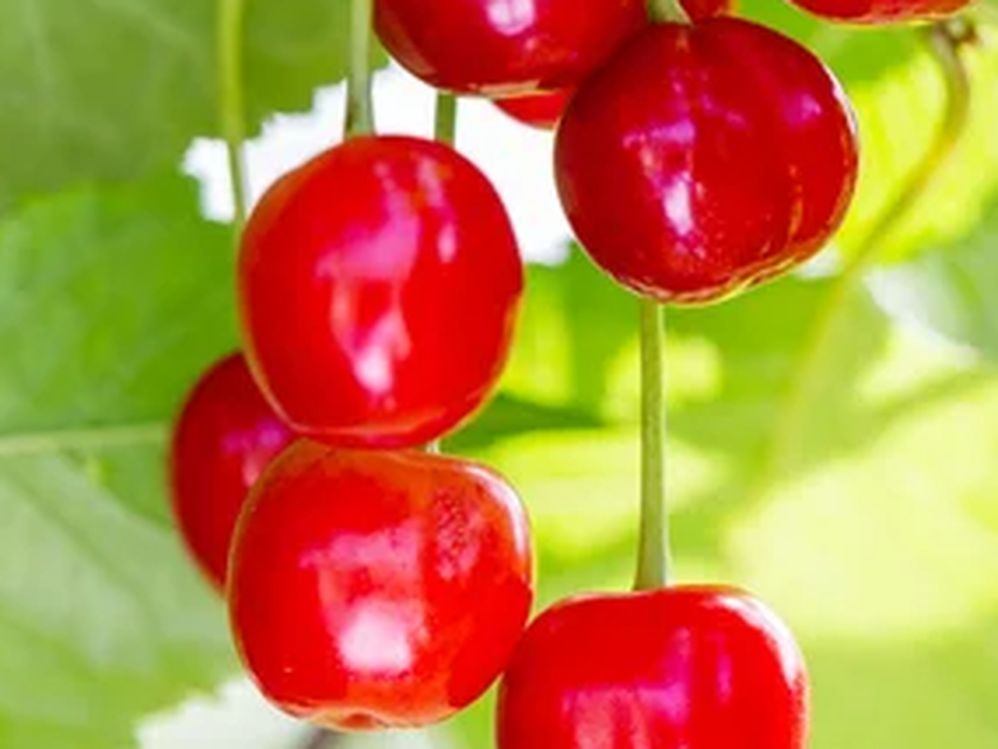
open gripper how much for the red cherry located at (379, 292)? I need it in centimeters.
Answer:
2.0cm
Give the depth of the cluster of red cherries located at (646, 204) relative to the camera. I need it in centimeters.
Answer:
28.4cm
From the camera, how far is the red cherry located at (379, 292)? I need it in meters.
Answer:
0.276m
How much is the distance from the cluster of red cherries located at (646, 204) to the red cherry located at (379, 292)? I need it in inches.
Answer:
0.8in
